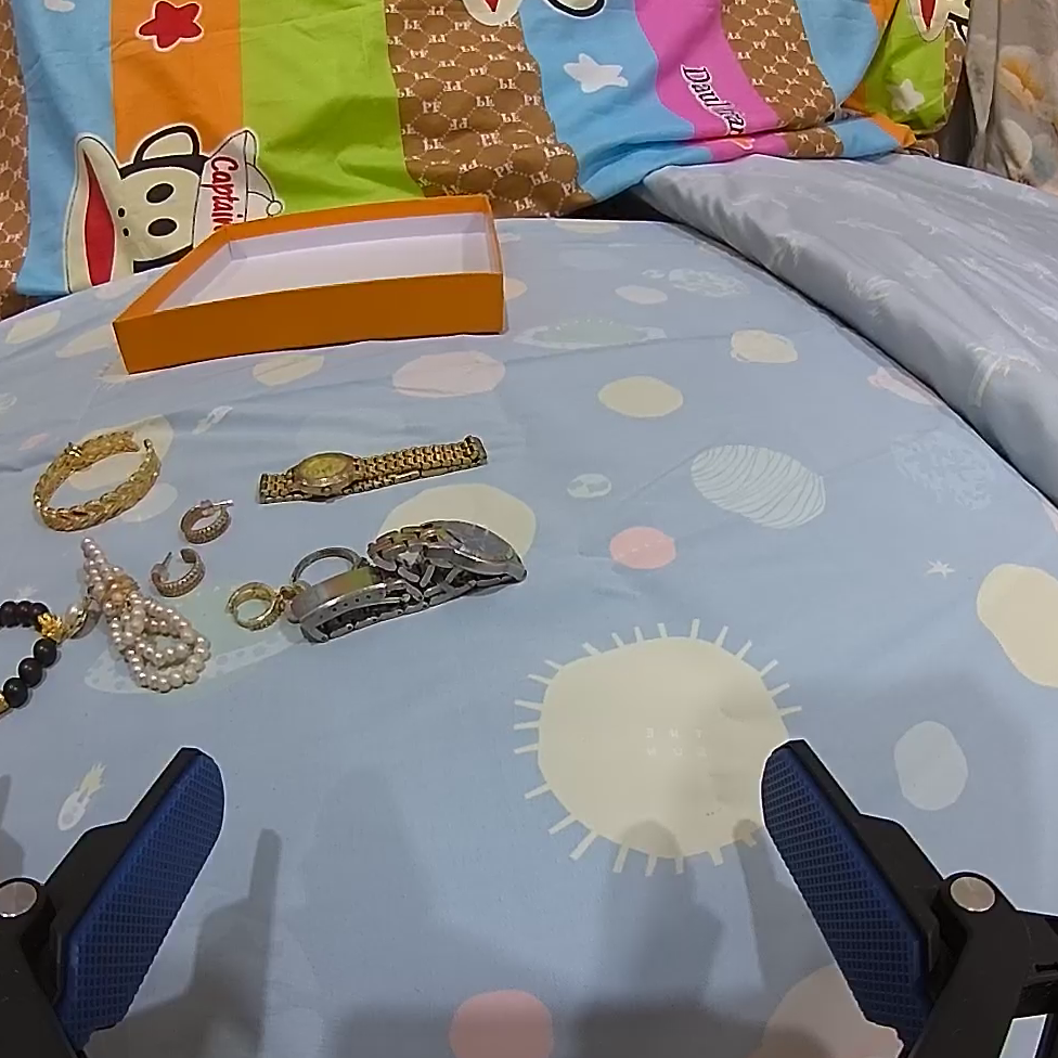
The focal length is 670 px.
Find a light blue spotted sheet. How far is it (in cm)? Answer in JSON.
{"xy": [492, 968], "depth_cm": 11.4}
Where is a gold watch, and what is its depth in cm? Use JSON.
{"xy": [324, 474], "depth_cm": 22.6}
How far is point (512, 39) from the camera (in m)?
0.525
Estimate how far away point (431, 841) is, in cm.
13.4
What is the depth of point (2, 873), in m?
0.122
